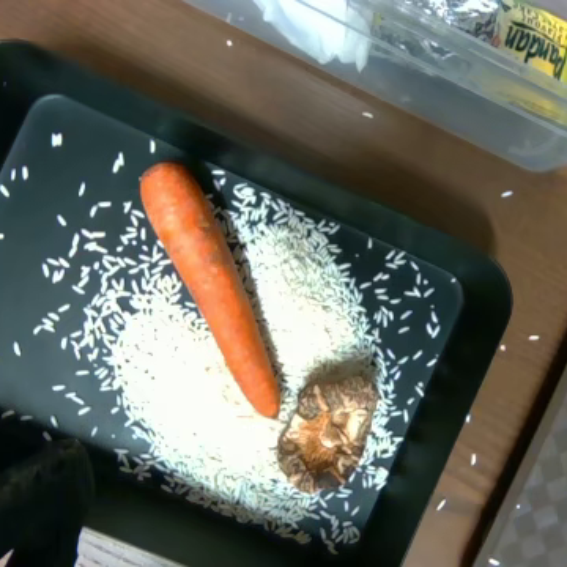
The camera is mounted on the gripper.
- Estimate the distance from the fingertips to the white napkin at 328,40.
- 21.2 centimetres
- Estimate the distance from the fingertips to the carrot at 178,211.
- 17.4 centimetres
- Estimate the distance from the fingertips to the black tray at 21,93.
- 25.2 centimetres
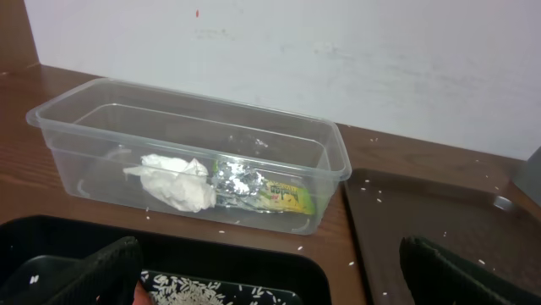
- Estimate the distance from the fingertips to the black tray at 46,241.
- 24.7 centimetres
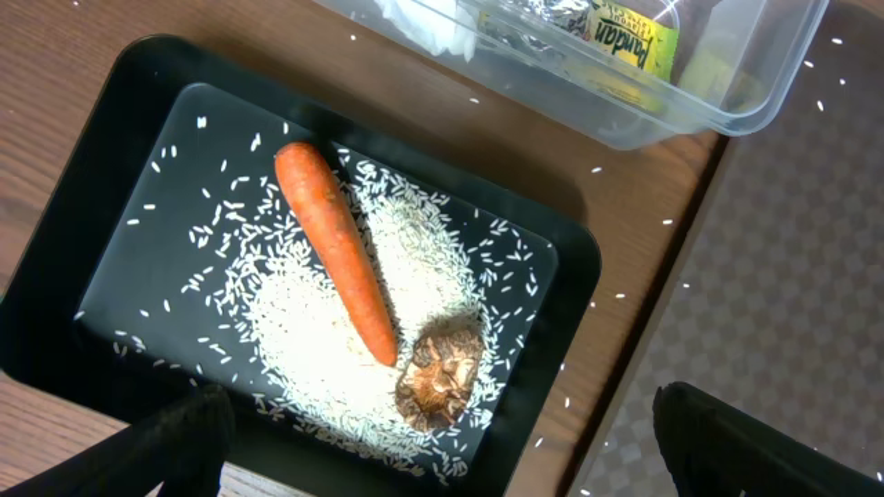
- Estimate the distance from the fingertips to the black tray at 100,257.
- 25.4 centimetres
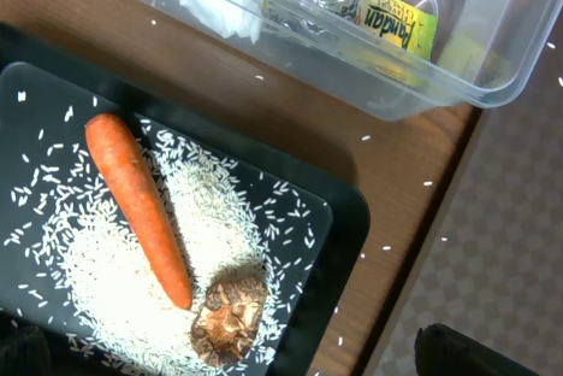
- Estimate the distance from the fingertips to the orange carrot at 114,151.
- 17.4 centimetres
